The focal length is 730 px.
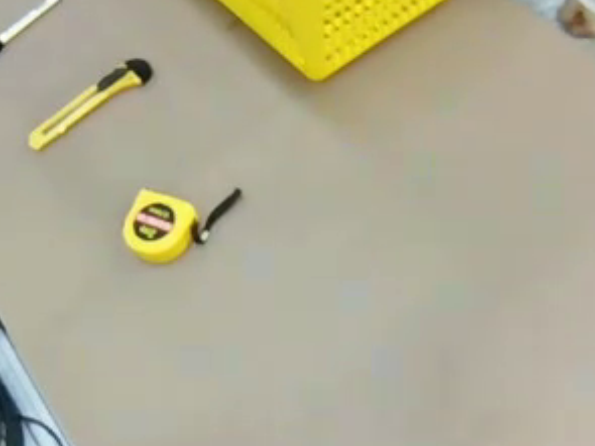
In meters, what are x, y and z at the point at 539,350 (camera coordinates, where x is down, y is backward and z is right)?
(0.097, -0.545, 0.190)

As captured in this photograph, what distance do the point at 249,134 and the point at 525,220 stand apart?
0.261m

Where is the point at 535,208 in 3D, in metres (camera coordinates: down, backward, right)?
(-0.013, -0.602, 0.203)

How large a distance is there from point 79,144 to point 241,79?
0.563 ft

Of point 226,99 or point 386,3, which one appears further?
point 226,99

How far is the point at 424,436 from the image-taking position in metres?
0.526

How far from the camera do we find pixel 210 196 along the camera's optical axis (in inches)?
25.55

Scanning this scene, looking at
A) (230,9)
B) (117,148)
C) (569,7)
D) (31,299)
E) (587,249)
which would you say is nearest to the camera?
(587,249)

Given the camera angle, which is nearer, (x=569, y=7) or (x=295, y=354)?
(x=295, y=354)

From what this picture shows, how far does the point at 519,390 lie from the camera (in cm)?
53.2

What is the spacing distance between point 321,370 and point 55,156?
0.343 m

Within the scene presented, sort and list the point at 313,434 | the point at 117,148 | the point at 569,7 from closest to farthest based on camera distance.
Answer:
the point at 313,434
the point at 117,148
the point at 569,7

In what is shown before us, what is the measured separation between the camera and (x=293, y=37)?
623mm

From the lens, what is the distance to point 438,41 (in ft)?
2.298

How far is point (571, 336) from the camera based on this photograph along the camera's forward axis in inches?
21.56

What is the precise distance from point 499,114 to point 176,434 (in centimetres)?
39.8

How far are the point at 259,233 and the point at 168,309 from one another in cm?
10.1

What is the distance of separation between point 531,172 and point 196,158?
0.302 metres

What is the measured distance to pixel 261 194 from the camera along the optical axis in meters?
0.643

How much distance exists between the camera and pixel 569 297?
0.562 m

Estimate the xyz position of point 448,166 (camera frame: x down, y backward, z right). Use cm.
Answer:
(-5.0, -63.2, 13.3)

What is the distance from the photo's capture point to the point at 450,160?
635 millimetres

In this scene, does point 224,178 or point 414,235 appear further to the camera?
point 224,178
